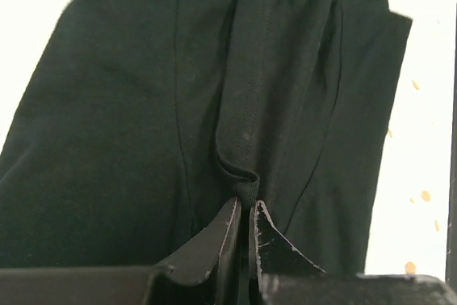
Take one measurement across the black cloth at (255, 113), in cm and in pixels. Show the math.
Real span ≈ 27.6 cm
Endpoints: (18, 109), (388, 116)
Span in pixels = √((388 - 18)² + (116 - 109)²) = 370 px
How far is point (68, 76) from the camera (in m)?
0.177
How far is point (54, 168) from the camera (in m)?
0.169
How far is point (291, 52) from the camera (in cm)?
22.6
